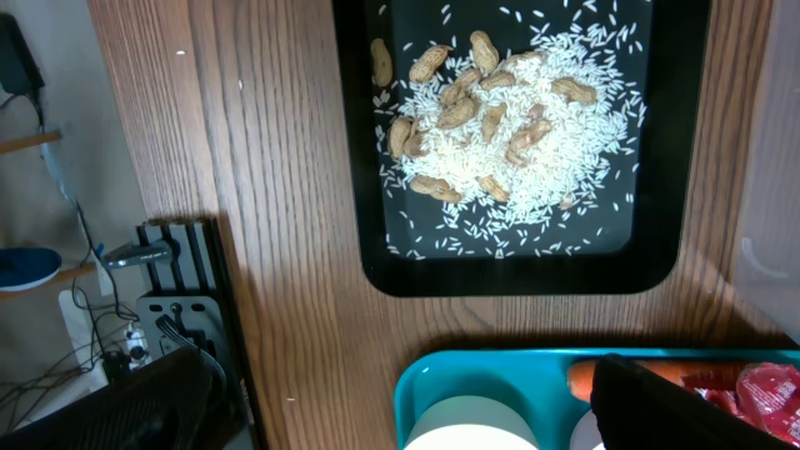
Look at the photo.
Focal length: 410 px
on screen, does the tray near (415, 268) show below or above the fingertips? Above
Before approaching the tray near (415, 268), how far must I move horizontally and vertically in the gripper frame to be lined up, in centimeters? Right 1.1 centimeters, down 8.3 centimeters
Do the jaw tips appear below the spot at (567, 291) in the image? Yes
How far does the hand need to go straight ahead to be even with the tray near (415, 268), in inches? 7.0 inches
